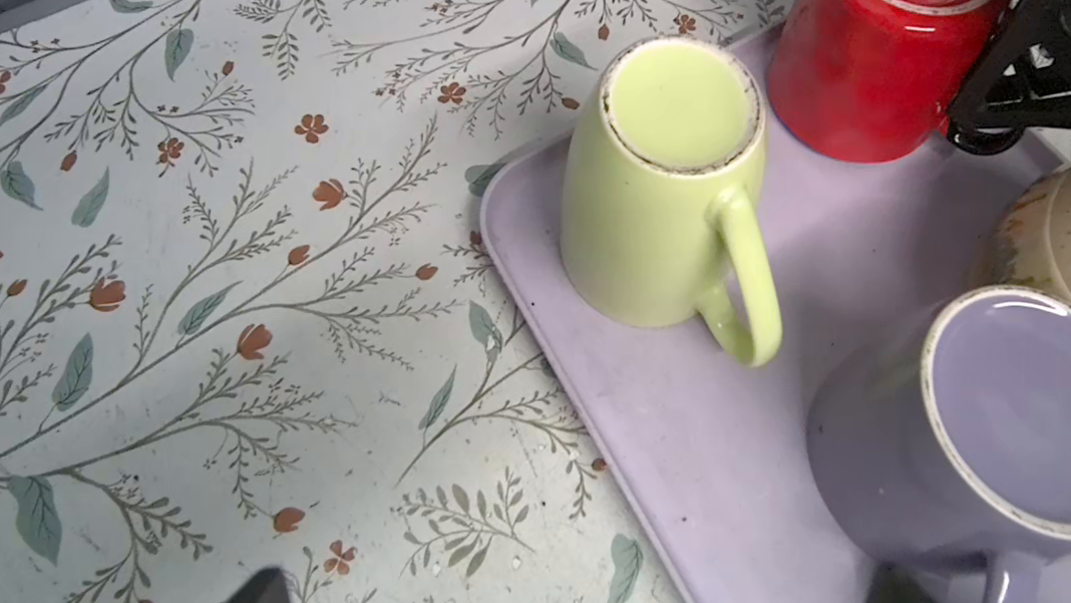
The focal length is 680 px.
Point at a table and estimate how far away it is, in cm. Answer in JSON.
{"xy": [29, 242], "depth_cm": 32.1}
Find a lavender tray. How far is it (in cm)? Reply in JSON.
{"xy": [676, 430], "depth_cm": 28.7}
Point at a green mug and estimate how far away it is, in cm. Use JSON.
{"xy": [653, 212], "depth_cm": 23.4}
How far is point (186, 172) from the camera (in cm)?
34.0
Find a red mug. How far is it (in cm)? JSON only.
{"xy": [873, 54], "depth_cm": 28.7}
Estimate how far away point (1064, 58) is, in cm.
25.5
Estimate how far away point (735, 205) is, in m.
0.230
